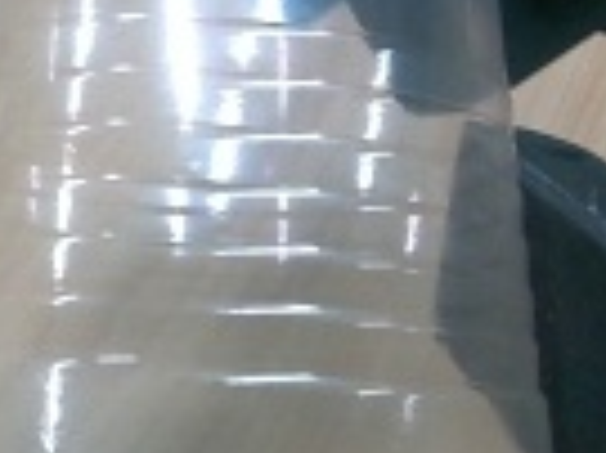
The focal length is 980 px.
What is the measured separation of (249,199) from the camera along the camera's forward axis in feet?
0.26

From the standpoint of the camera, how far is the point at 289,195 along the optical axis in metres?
0.08

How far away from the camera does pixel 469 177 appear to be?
85 millimetres

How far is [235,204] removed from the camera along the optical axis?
80 millimetres

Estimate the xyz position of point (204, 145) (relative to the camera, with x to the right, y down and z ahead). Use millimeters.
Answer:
(-8, -7, 81)

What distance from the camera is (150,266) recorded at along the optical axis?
3.07 inches

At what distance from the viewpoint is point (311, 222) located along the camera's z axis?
0.08m

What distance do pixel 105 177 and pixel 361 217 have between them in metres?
0.02

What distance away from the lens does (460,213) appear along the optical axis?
3.30 inches

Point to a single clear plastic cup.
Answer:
(226, 177)

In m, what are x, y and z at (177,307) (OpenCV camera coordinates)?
(-0.010, 0.006, 0.077)

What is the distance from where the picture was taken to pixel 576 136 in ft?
1.18
